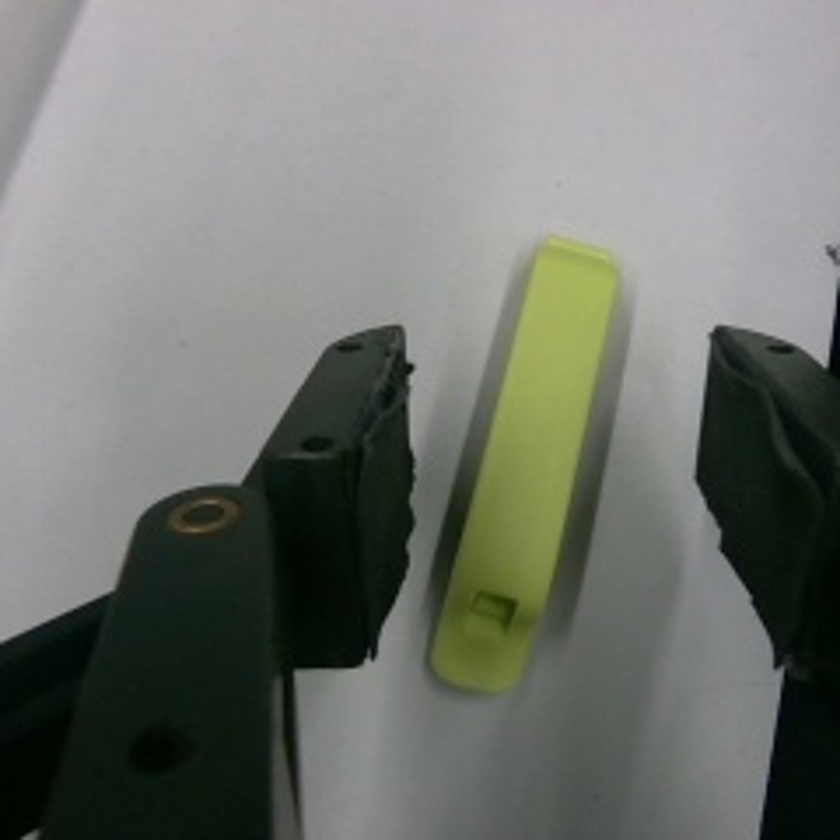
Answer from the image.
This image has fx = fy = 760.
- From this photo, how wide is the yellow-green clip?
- about 1.3 centimeters
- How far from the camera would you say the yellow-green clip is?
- about 10.6 centimeters
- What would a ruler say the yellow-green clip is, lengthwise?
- about 6.7 centimeters
